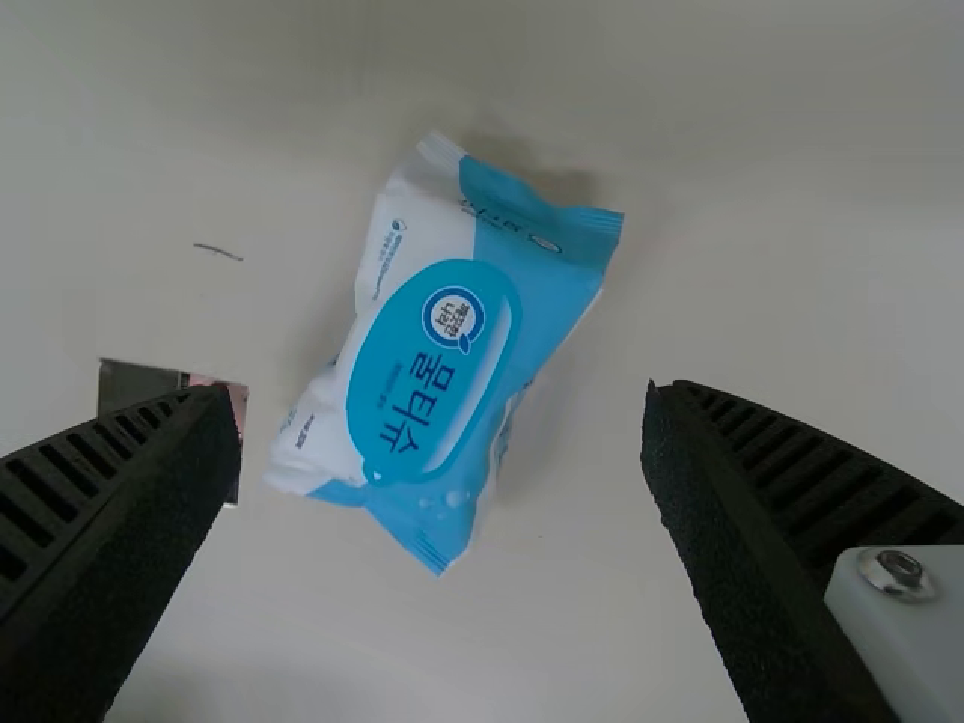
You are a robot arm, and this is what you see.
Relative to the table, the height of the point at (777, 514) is 171 millimetres.
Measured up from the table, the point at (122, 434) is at 164 millimetres.
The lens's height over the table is 249 millimetres.
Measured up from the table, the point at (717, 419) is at 147 millimetres.
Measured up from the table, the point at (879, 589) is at 189 millimetres.
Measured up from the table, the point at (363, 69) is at 0 millimetres.
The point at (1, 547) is 189 millimetres above the table.
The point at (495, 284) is 55 millimetres above the table.
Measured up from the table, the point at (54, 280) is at 0 millimetres.
